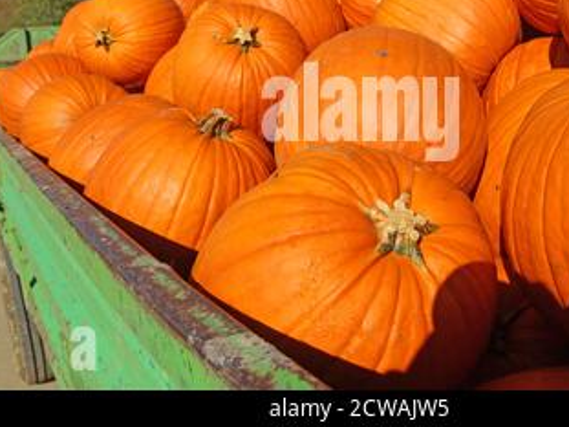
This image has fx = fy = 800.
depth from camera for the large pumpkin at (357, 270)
About 1.09m from the camera.
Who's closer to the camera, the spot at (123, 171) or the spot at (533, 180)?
The spot at (533, 180) is closer to the camera.
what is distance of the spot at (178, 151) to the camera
1.58m, roughly.
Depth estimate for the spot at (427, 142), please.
Around 1.44m.
